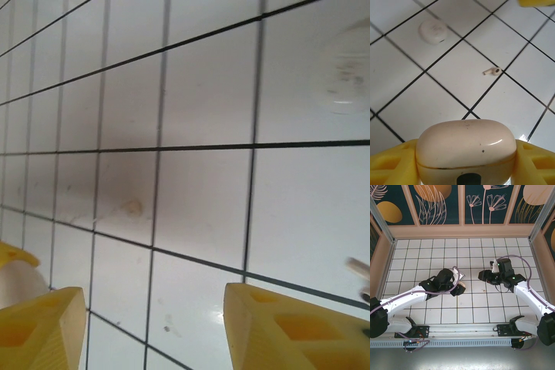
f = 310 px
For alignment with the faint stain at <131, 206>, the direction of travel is left.
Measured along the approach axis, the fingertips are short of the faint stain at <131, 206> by 217 millimetres.
